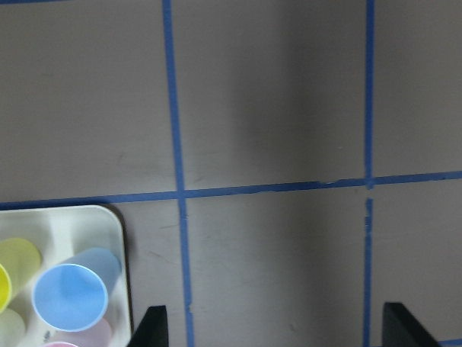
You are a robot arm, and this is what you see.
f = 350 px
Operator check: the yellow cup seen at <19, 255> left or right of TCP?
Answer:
My answer: left.
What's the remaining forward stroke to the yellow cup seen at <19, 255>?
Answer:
10.0 in more.
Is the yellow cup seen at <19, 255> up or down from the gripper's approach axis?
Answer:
Shift down.
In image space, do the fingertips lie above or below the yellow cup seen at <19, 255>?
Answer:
In the picture, the fingertips are below the yellow cup seen at <19, 255>.
